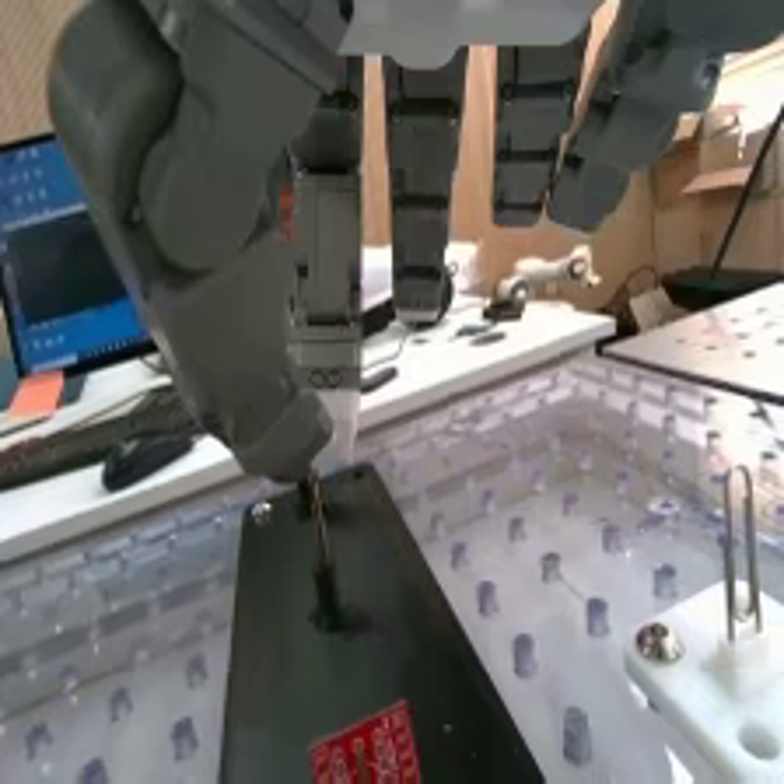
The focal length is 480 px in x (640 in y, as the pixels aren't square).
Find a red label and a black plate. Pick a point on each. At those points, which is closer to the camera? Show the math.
Red label: pixel (369, 750), depth ~ 8.9 cm
Black plate: pixel (351, 649), depth ~ 14.0 cm
Compare the depths: 8.9 < 14.0
Answer: red label
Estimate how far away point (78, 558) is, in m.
0.26
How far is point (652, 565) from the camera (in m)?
0.15
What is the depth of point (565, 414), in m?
0.27
